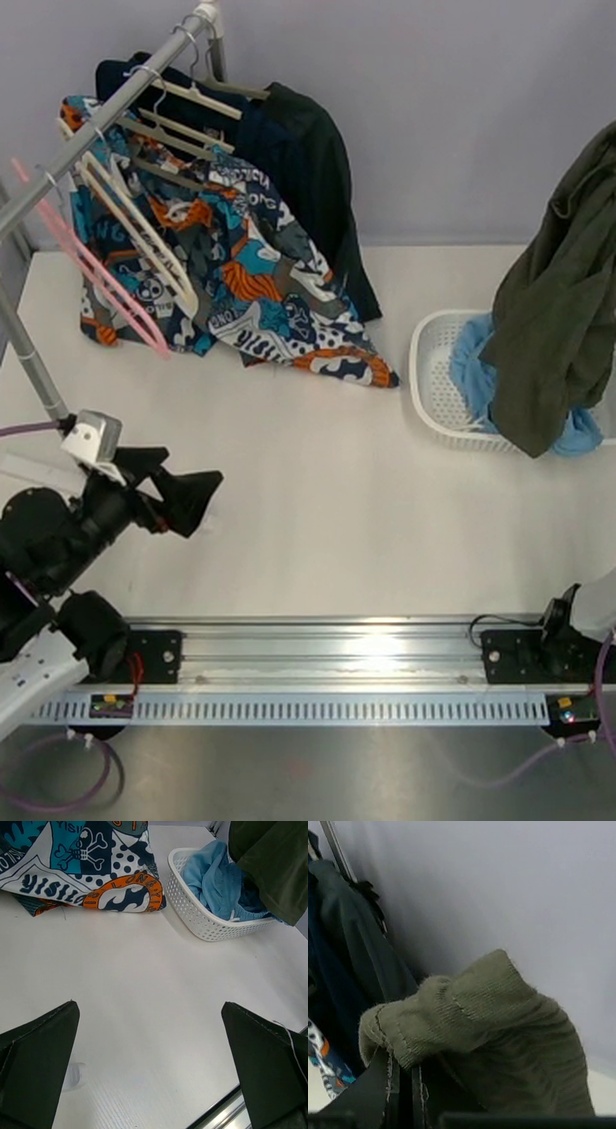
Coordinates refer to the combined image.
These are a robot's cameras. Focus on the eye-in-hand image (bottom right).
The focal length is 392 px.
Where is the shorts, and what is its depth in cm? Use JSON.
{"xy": [497, 1019], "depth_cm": 10.6}
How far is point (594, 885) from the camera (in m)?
0.471
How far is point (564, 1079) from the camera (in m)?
0.134
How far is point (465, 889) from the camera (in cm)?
61.1
